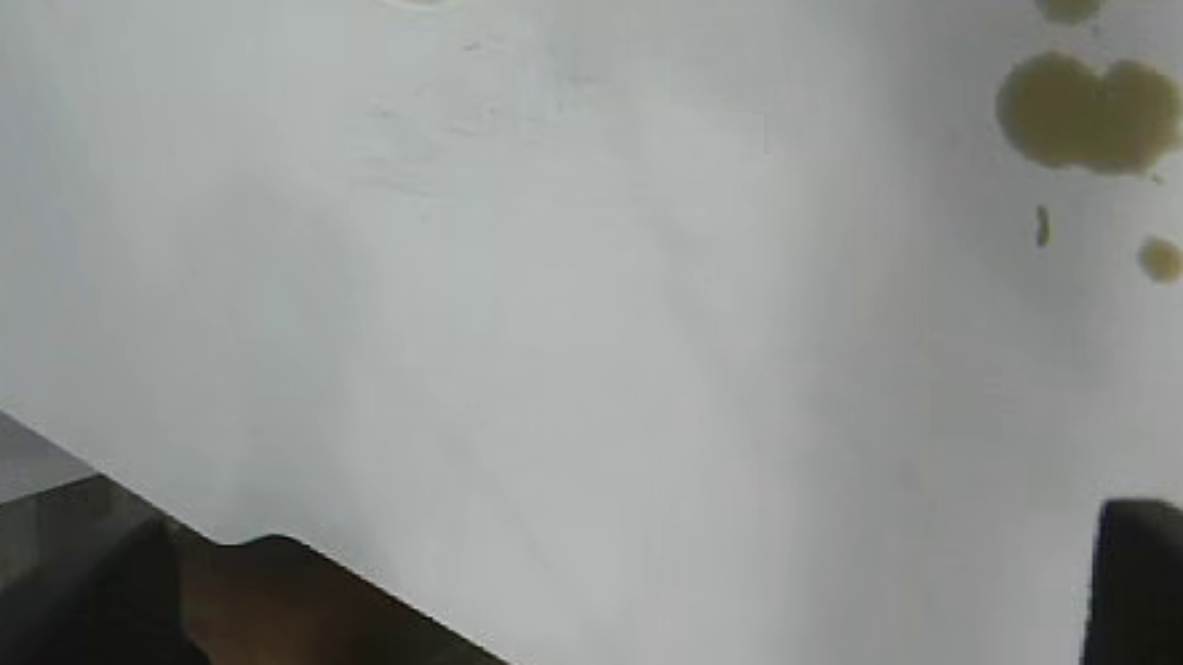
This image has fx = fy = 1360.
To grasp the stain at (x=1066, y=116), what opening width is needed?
I'd estimate 0.021 metres.

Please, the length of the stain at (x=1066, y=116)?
It's 0.041 metres long.

